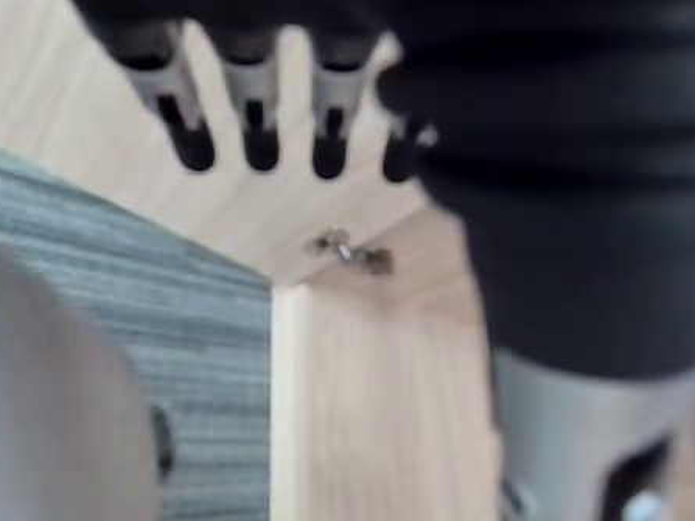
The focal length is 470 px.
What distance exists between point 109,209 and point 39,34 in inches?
9.50

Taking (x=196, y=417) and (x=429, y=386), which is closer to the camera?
(x=196, y=417)

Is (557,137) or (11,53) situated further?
(11,53)

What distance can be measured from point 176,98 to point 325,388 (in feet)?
1.526

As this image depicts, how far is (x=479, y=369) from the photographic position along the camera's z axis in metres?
0.737

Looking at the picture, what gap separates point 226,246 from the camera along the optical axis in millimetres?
519

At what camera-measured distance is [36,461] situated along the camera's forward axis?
0.059m

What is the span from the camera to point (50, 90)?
13.66 inches

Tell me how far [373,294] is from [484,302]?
1.892ft

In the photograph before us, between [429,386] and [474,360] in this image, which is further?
[474,360]

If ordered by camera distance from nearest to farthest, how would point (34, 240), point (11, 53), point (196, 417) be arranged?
point (11, 53)
point (34, 240)
point (196, 417)

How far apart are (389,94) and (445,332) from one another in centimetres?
68.9

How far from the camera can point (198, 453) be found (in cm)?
49.7

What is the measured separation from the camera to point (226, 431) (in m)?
0.524

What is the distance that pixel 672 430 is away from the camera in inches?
1.90

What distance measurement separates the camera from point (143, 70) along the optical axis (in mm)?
111

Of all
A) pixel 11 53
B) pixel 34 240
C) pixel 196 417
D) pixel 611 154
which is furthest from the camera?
pixel 196 417

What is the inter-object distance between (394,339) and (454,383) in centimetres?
12.6

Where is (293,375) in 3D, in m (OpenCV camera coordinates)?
(-0.065, 0.134, 0.553)

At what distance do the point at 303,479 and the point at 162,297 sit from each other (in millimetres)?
252

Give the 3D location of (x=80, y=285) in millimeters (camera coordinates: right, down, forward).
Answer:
(-275, 25, 473)

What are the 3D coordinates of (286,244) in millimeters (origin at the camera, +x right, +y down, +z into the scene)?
(-65, -18, 502)

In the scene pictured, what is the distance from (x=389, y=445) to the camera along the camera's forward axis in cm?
57.7
